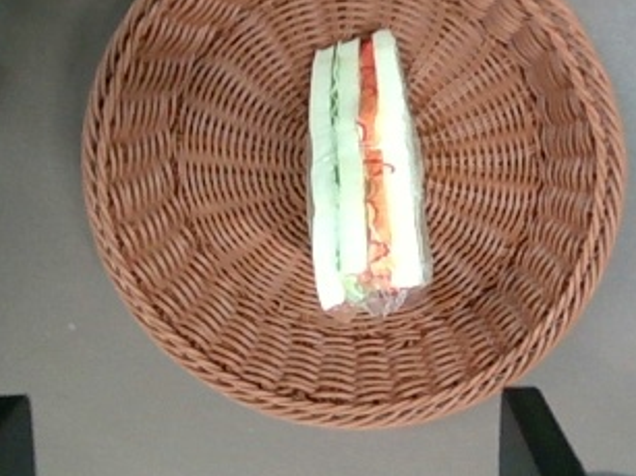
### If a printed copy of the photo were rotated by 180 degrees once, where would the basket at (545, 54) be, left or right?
left

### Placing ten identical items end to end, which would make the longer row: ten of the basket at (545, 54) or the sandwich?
the basket

